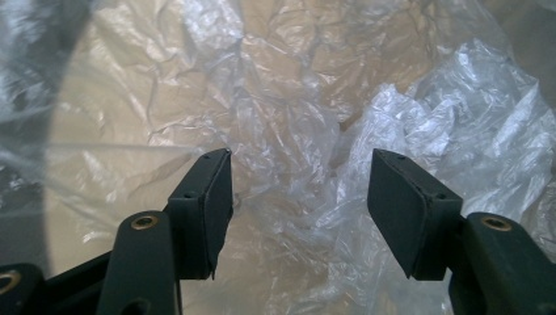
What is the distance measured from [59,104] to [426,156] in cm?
25.3

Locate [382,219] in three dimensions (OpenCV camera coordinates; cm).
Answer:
(3.7, 2.2, 10.0)

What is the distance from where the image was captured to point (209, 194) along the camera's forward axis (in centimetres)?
7.9

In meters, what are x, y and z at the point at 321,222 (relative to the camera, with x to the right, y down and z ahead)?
(0.029, 0.042, 0.187)

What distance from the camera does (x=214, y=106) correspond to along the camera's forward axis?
0.19 m

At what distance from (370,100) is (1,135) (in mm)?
243

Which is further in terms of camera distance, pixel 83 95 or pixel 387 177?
pixel 83 95

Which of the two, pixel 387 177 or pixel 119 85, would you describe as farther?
pixel 119 85

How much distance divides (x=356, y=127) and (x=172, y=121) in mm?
123

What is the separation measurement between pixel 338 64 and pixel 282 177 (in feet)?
0.28

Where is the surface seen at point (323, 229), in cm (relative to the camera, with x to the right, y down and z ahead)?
(3.0, 4.7, 18.8)

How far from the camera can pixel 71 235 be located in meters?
0.19

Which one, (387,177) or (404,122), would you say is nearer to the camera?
(387,177)

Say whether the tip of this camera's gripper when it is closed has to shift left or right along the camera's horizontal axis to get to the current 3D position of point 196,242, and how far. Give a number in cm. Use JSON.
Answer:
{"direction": "left", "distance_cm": 3.2}

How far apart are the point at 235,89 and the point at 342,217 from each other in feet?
0.36

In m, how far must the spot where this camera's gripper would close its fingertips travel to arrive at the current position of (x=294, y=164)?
0.07

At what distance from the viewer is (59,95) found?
0.643ft

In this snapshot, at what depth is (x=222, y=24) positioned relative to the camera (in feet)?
0.63

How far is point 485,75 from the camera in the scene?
0.20m

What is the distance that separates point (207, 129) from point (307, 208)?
8.3 centimetres

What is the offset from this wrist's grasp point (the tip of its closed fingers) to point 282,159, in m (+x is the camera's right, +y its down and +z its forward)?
(-0.007, -0.006, 0.073)

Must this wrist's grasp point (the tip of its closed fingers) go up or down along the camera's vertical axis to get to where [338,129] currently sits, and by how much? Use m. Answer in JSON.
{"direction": "up", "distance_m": 0.027}

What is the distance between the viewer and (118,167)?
189mm

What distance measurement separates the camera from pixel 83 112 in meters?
0.20

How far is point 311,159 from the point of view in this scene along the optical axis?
0.19m
